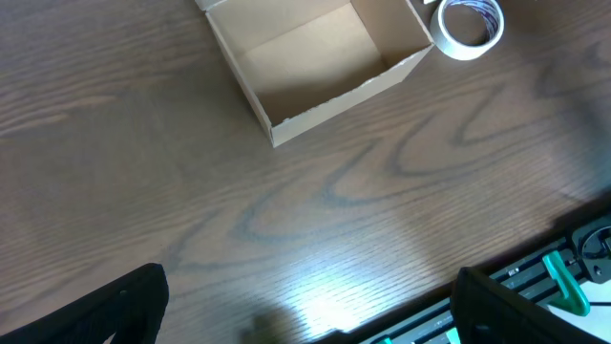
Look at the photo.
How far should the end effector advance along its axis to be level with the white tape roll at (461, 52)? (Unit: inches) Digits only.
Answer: 14.2
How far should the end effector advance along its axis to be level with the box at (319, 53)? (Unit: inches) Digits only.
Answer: 14.4
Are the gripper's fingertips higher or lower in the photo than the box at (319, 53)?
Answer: lower
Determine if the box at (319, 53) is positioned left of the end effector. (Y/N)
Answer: N
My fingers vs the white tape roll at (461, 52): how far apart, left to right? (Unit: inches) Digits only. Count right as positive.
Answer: 7.9
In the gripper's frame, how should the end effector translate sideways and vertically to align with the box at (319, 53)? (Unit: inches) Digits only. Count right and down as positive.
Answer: (0.6, -1.3)
